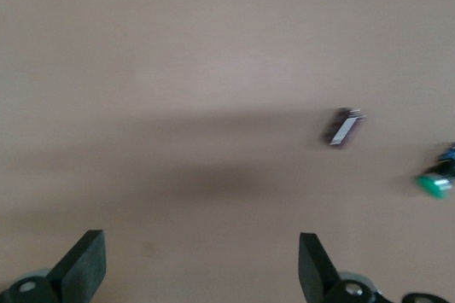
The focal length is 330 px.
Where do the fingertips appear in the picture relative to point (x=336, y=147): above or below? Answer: Below.
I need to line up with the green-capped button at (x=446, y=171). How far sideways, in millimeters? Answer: Right 302 millimeters.
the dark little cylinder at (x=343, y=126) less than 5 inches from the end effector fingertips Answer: No.
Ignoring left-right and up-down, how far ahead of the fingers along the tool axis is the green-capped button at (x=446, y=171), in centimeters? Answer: 26.0 centimeters.
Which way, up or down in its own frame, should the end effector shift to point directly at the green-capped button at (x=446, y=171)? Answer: Down.
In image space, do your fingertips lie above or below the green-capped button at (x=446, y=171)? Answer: Below.
